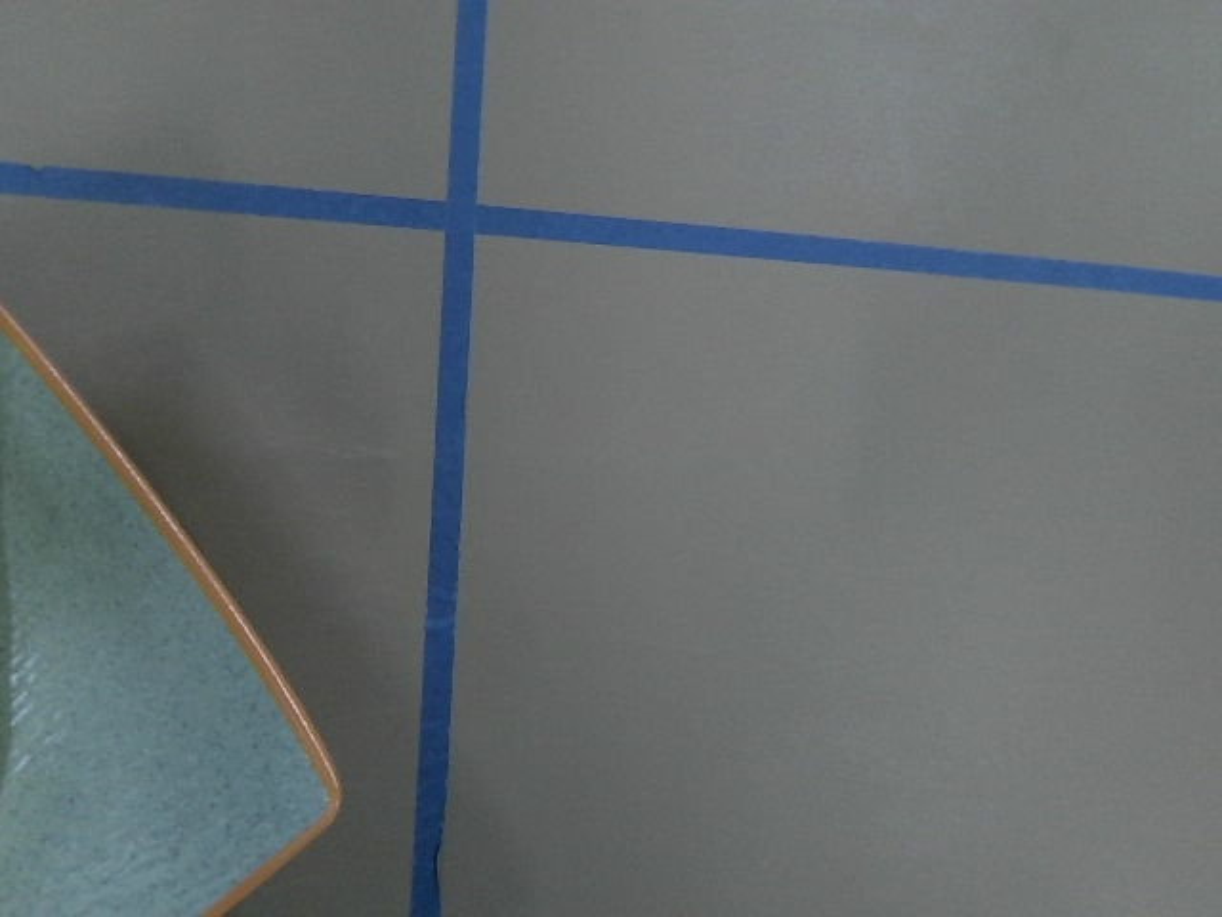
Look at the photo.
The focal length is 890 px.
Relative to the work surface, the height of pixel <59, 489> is 50mm.
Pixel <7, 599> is 35mm above the work surface.
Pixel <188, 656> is 52mm above the work surface.
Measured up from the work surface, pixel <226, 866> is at 58mm.
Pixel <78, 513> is 50mm above the work surface.
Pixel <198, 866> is 55mm above the work surface.
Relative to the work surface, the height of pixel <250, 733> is 57mm.
